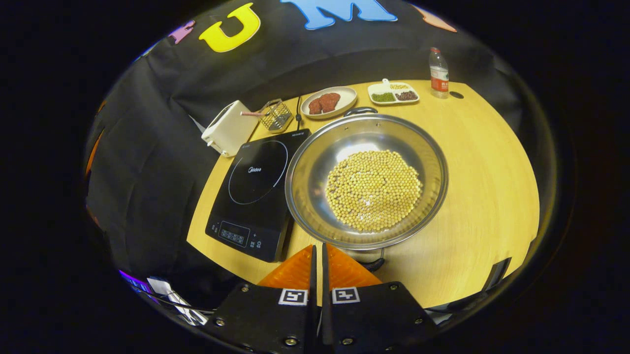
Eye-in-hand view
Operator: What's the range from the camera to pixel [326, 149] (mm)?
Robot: 319 mm
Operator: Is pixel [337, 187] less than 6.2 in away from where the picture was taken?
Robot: no
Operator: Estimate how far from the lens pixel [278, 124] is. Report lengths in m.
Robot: 0.486 m
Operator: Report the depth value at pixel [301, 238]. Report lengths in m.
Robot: 0.288 m
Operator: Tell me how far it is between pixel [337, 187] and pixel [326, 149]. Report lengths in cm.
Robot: 9.3 cm
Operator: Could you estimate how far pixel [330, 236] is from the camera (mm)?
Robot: 219 mm
